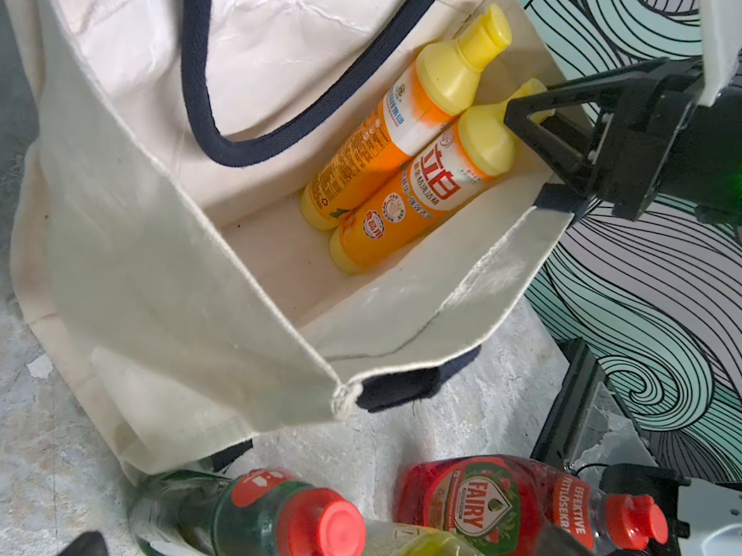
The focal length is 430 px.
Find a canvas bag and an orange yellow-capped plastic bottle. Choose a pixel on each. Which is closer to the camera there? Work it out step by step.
Canvas bag: pixel (132, 234), depth ≈ 14.2 cm
Orange yellow-capped plastic bottle: pixel (432, 92), depth ≈ 32.4 cm
Comparison: 14.2 < 32.4
Closer to the camera: canvas bag
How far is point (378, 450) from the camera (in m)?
0.419
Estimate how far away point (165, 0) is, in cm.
17.2
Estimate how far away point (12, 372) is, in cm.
28.7
